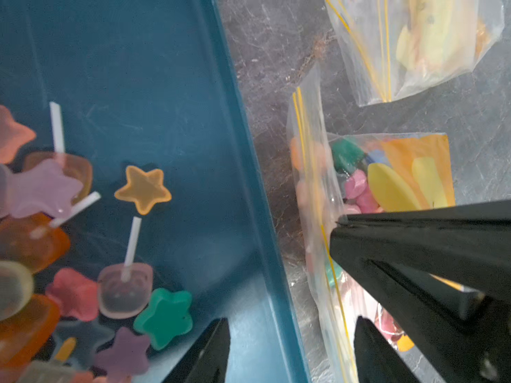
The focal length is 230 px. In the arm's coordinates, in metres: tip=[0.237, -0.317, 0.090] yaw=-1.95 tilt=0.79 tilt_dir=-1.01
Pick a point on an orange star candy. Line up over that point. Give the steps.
Orange star candy: at (144, 191)
Where the gripper would land: (236, 295)
Error right in the picture ~ -0.056 m
Error up in the picture ~ 0.059 m
Picture right, in the arm's axes = (cos(yaw), sin(yaw)) = (cos(-1.95), sin(-1.95)) = (-0.370, -0.929)
Picture up, in the arm's axes = (-sin(yaw), cos(yaw)) = (0.929, -0.370)
Move = error right * picture right + error up * picture up = -0.056 * (-0.370, -0.929) + 0.059 * (0.929, -0.370) = (0.076, 0.030) m
Target = tip + move = (0.237, -0.317) + (0.076, 0.030) = (0.313, -0.287) m
Distance to move = sqrt(0.076**2 + 0.030**2) = 0.082 m
Already lined up (within 0.02 m)? 0.082 >= 0.02, so no
